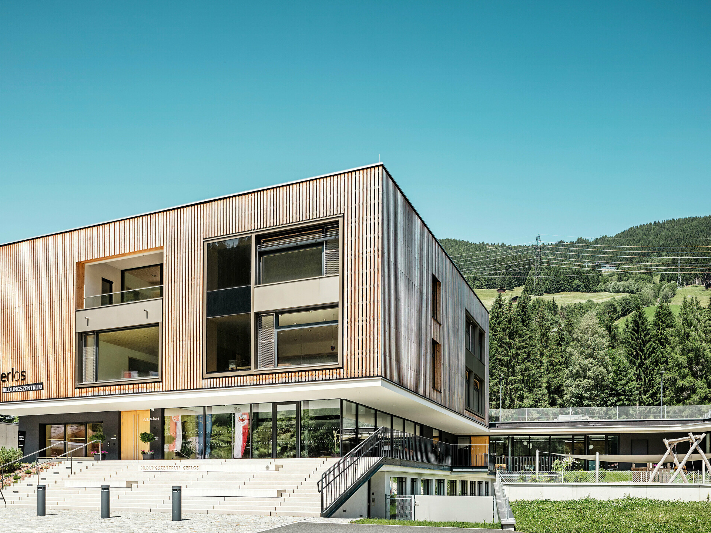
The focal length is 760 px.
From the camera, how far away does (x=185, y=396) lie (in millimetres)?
27704

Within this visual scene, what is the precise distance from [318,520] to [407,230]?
12.4m

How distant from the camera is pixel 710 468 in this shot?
1267 inches

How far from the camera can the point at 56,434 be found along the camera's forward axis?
3278 centimetres

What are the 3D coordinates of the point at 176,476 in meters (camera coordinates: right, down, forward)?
(-6.06, 7.13, 25.38)

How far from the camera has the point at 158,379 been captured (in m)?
28.1

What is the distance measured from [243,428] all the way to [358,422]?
4326 millimetres

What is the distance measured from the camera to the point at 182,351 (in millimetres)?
27682

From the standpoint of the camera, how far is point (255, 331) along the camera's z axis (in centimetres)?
2658

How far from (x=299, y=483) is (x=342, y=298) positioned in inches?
240

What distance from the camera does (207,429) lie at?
29.0 meters

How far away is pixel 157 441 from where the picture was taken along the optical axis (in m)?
30.0

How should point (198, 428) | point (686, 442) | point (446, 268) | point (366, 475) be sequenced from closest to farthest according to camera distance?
point (366, 475) → point (198, 428) → point (446, 268) → point (686, 442)

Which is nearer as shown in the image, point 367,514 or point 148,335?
point 367,514

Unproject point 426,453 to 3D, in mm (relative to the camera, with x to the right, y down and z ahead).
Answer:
(3086, 8114, 33150)

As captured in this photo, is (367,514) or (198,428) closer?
(367,514)

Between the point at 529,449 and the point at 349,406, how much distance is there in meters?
27.4

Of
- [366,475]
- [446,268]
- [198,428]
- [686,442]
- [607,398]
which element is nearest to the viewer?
[366,475]

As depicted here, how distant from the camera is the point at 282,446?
89.5 feet

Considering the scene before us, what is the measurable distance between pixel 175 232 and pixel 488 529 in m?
17.3

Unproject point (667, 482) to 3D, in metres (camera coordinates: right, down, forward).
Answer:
(13.21, 9.19, 33.01)

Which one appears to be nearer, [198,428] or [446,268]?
[198,428]

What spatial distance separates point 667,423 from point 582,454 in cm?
594
